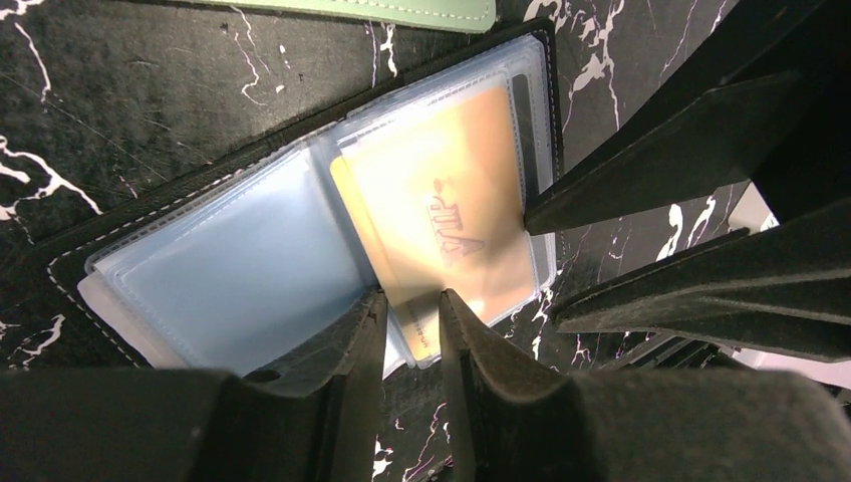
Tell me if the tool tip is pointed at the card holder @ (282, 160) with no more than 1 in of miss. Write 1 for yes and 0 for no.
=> 0
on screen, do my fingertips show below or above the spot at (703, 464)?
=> above
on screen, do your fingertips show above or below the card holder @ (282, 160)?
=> below
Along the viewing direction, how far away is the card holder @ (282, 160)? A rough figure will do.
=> 4 in
